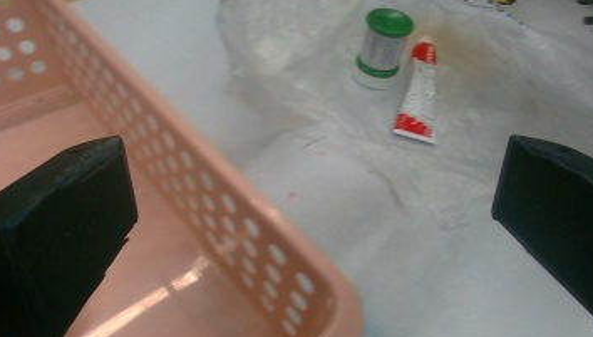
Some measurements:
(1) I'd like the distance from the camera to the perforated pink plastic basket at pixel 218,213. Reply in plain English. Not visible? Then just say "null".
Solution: From where the picture was taken, the perforated pink plastic basket at pixel 218,213 is about 6.4 inches away.
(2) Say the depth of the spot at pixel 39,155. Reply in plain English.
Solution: Seen from the camera, the spot at pixel 39,155 lies at a depth of 9.3 inches.
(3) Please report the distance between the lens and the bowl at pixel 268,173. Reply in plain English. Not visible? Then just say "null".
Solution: null
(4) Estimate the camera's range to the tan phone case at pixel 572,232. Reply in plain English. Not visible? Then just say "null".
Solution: null
